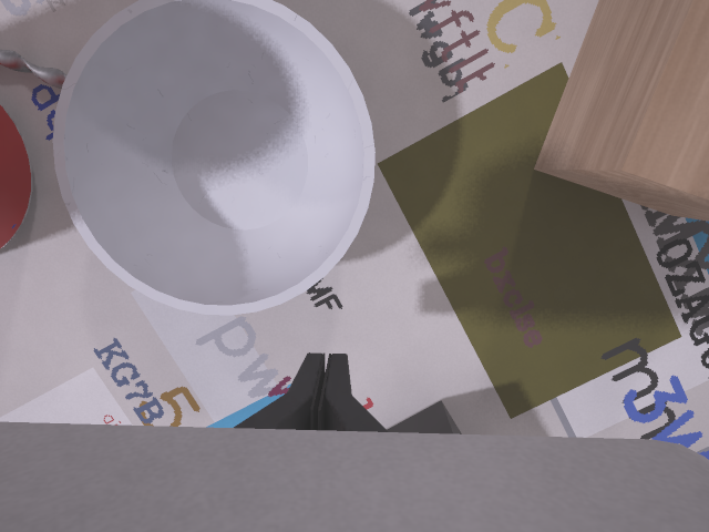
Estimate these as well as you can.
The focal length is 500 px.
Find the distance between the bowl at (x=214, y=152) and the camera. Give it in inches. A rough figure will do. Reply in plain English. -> About 7 in from the camera.
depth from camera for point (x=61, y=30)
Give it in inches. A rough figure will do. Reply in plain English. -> Depth: 6 in.
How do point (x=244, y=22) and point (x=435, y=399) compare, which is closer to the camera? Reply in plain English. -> That would be point (x=244, y=22).
